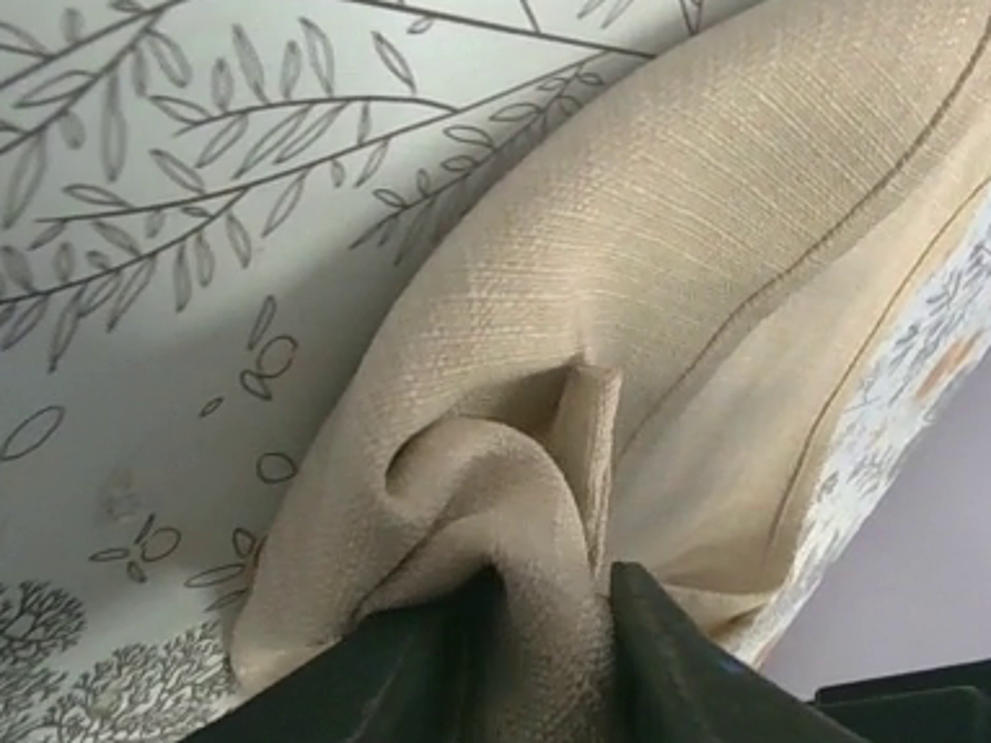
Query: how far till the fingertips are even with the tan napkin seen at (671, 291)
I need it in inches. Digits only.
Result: 2
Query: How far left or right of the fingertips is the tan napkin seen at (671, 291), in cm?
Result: right 2
